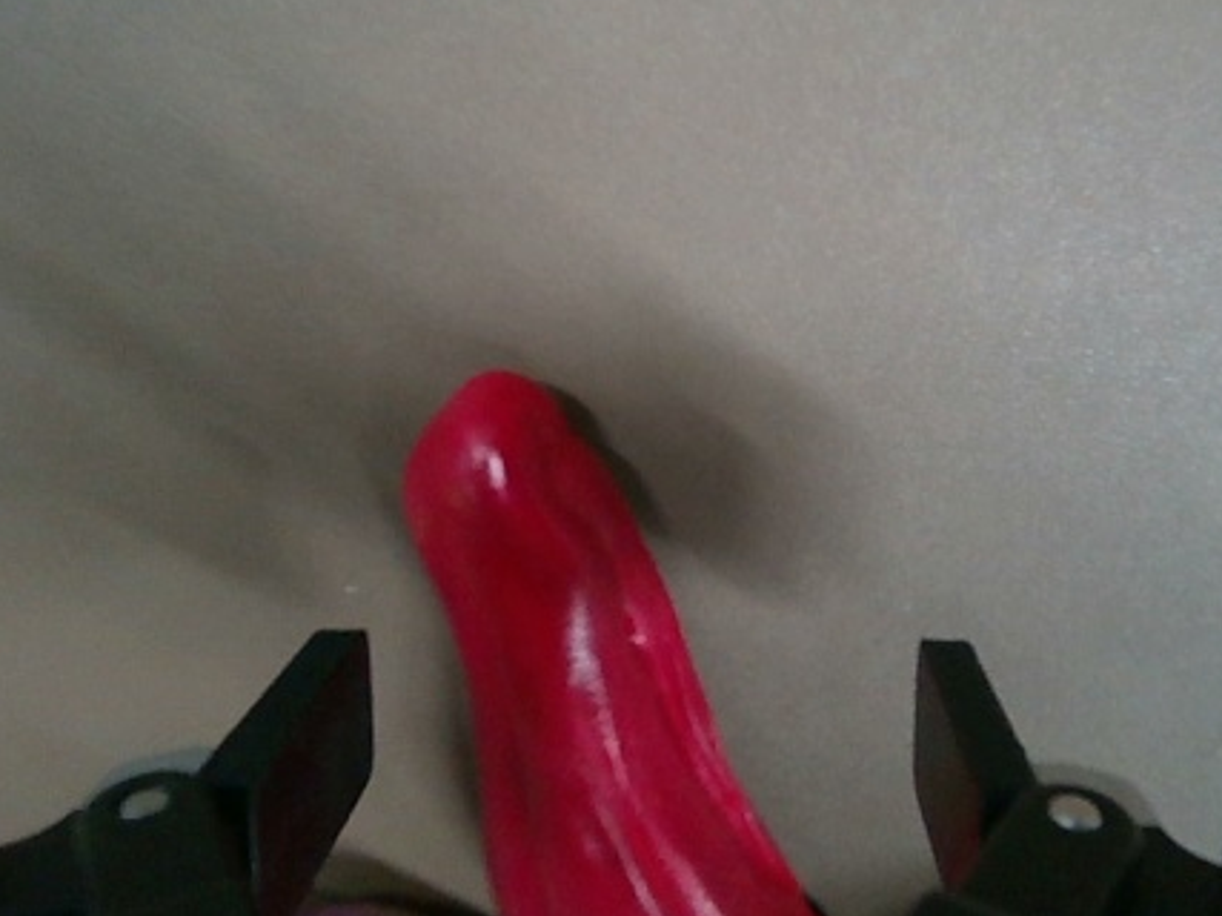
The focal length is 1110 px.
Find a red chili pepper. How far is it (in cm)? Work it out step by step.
Position in the image: (636, 860)
Endpoints: (479, 768), (691, 662)
Apparent size = sqrt((691 - 479)**2 + (768 - 662)**2) = 237 px
True size ~ 3.4 cm
Depth = focal length * true size / apparent size = 1110 * 3.4 / 237 = 15.9 cm
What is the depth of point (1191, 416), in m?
0.18
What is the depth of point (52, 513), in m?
0.17
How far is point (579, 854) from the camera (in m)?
0.16
